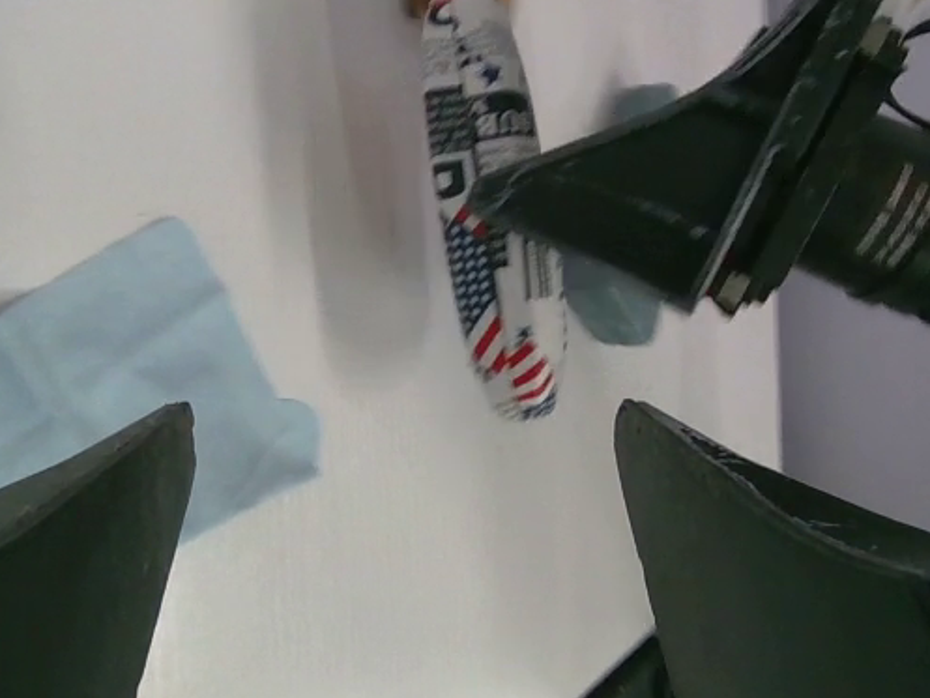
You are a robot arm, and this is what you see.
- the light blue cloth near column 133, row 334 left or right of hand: left
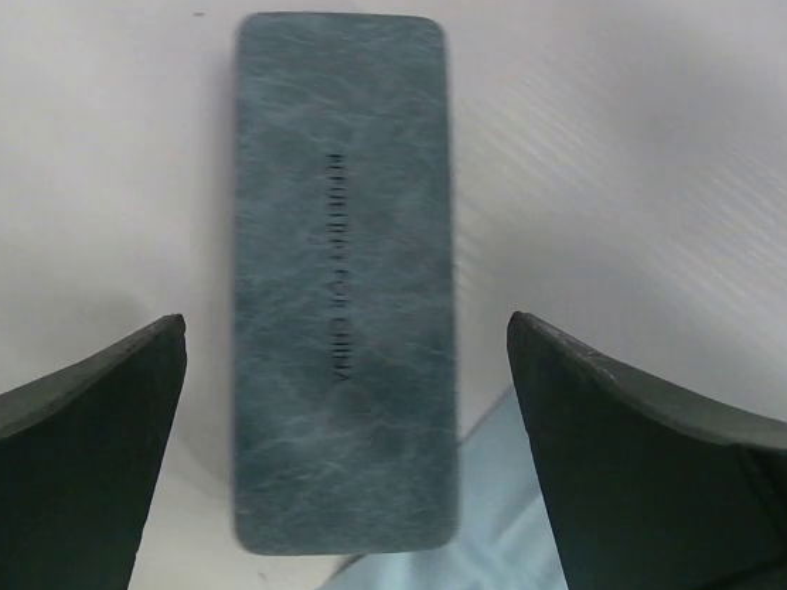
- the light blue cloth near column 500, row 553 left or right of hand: right
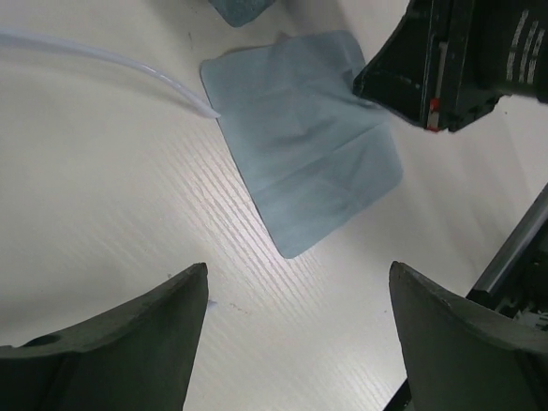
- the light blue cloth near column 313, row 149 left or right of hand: right
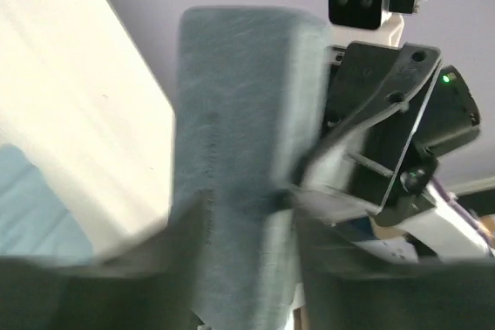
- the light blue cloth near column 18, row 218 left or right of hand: left
